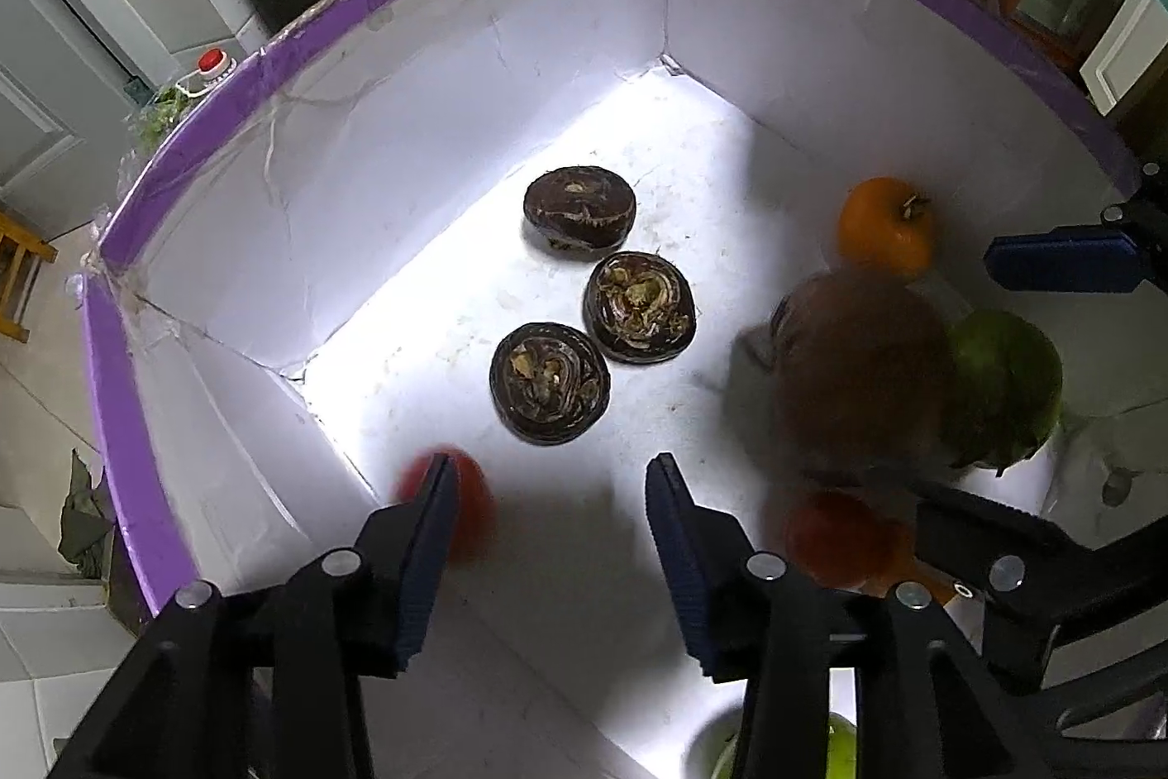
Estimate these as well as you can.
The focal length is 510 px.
5 centimeters of clearance, enough for the dark fruit at x=548, y=374?
(1) No (2) Yes
2
Tell me the distance from the viewpoint to the small red tomato at x=837, y=538.
(1) 19.2 centimeters (2) 9.4 centimeters (3) 13.4 centimeters (4) 6.5 centimeters
3
Straight-line distance, the small red tomato at x=837, y=538 to the dark fruit at x=548, y=374?
(1) 5.3 centimeters (2) 11.0 centimeters
2
